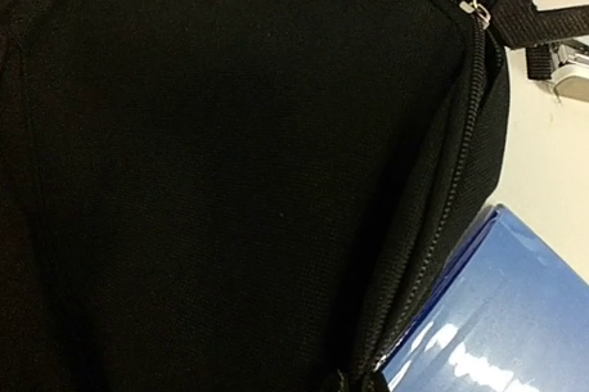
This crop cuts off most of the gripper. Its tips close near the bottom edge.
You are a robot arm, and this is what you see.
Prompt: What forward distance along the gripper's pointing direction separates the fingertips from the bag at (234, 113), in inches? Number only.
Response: 3.8

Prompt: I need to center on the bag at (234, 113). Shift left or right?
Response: left

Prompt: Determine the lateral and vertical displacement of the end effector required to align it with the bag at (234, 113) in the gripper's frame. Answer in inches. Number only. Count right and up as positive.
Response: (-2.0, 1.3)

